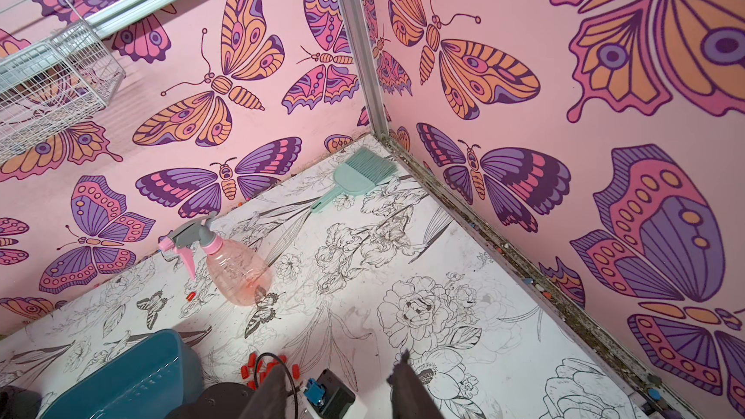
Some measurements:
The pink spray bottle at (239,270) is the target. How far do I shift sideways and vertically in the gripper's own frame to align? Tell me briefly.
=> You'd move 0.166m to the left and 0.196m down.
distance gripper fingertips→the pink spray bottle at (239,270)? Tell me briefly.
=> approx 0.411m
